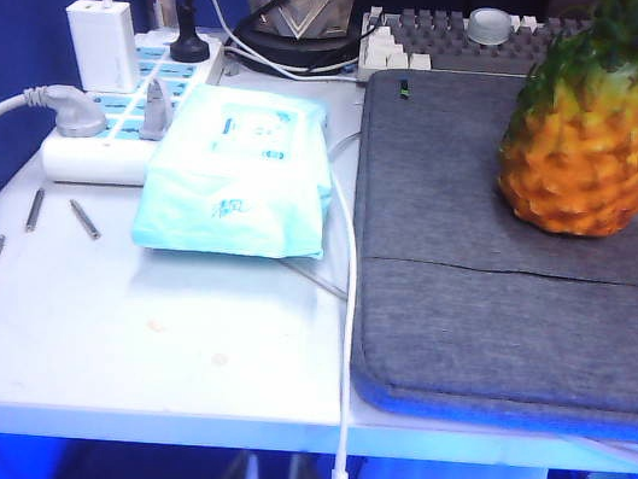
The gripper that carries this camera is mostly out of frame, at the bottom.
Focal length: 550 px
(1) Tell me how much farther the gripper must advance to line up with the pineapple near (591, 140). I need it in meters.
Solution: around 0.246 metres
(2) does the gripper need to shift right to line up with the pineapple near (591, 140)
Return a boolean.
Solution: true
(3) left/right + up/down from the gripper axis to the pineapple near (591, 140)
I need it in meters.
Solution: right by 0.161 metres, then down by 0.026 metres
